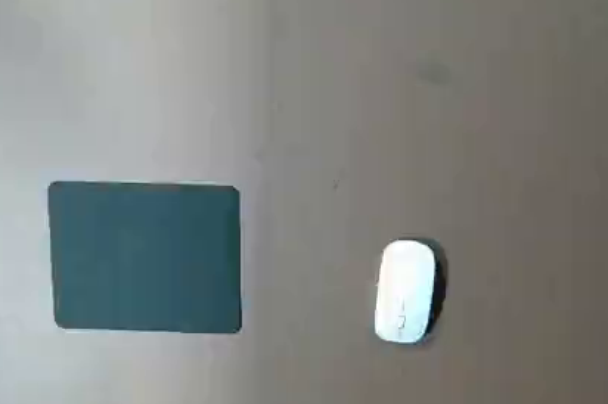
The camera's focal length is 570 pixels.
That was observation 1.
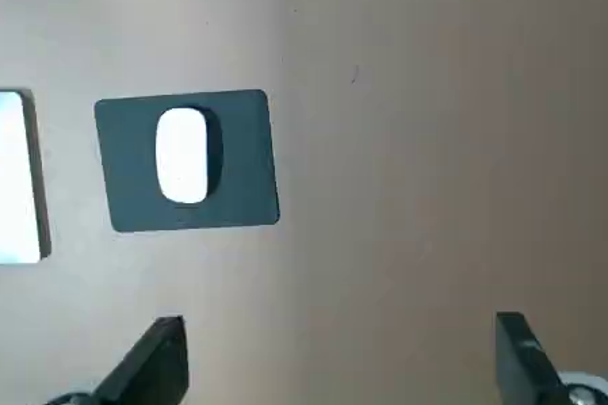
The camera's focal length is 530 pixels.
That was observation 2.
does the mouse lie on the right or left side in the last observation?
left

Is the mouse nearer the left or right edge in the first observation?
right

